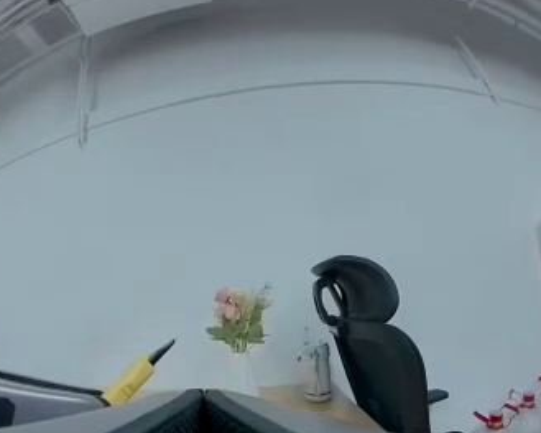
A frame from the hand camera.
Find the depth of the point at <4, 201>. Measure in cm. -> about 99.7 cm
Which one is more in the foreground, the knife at <129, 376> or the point at <173, 331>? -> the knife at <129, 376>
Give the depth of the point at <107, 181> relative to the camera. Measure in cm. -> about 106.2 cm
Depth of the point at <184, 140> from the viewer (cm)? -> about 115.8 cm
